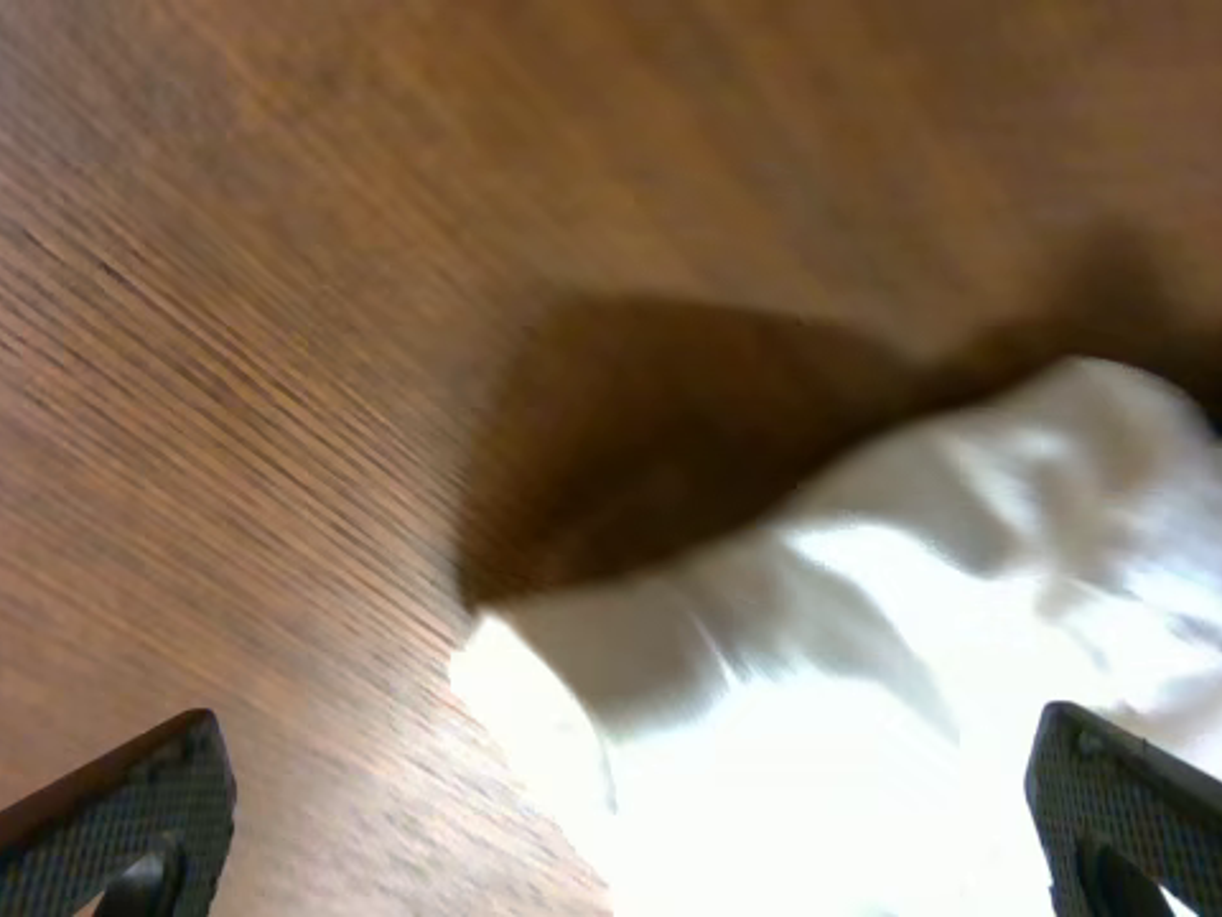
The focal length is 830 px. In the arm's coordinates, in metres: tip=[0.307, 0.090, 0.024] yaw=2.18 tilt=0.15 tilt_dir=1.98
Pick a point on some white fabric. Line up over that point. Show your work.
White fabric: at (999, 599)
Where the gripper would land: (609, 652)
Error right in the image ≈ 0.058 m
Error up in the image ≈ 0.000 m
Image right, in the arm's axes = (cos(yaw), sin(yaw)) = (cos(2.18), sin(2.18)) = (-0.572, 0.820)
Image up, in the arm's axes = (-sin(yaw), cos(yaw)) = (-0.820, -0.572)
Move = error right · image right + error up · image up = 0.058 · (-0.572, 0.820) + 0.000 · (-0.820, -0.572) = (-0.033, 0.048) m
Target = tip + move = (0.307, 0.090) + (-0.033, 0.048) = (0.274, 0.138) m
Length of the move = √((-0.033)² + 0.048²) = 0.058 m
Lined up before the move (within 0.02 m)? 0.058 ≥ 0.02, so no
